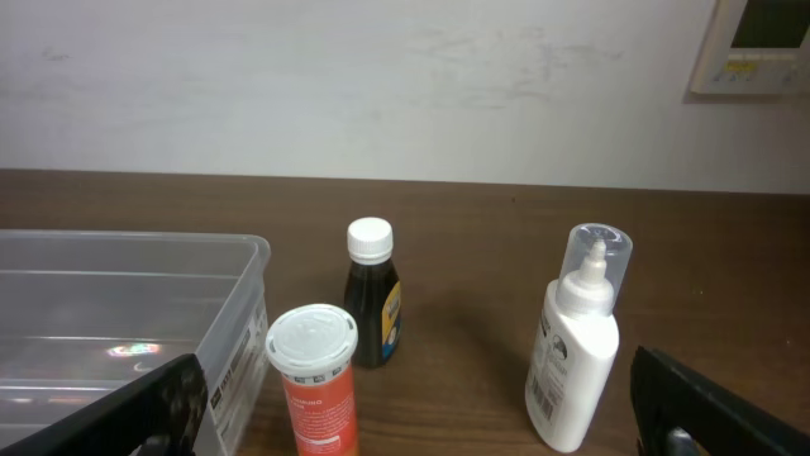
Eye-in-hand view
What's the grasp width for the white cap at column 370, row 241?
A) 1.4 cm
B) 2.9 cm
B) 2.9 cm
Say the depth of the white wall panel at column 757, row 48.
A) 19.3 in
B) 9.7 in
A) 19.3 in
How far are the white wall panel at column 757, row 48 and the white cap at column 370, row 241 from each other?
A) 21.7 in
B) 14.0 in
A) 21.7 in
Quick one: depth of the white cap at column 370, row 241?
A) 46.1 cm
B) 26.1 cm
B) 26.1 cm
